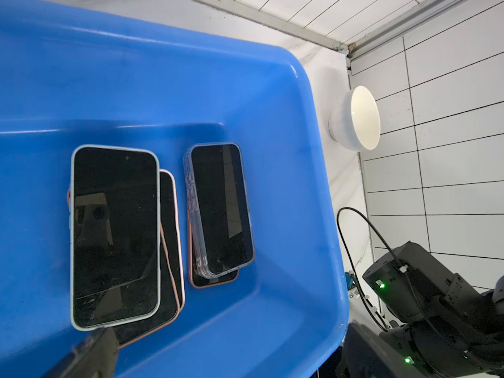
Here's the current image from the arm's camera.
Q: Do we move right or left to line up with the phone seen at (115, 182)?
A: left
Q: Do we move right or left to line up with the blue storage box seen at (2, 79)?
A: left
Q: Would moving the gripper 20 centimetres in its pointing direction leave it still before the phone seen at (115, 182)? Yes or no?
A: No.
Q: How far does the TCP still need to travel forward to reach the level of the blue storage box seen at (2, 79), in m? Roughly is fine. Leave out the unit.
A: 0.11
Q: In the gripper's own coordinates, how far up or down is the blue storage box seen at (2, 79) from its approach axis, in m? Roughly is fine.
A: up 0.08
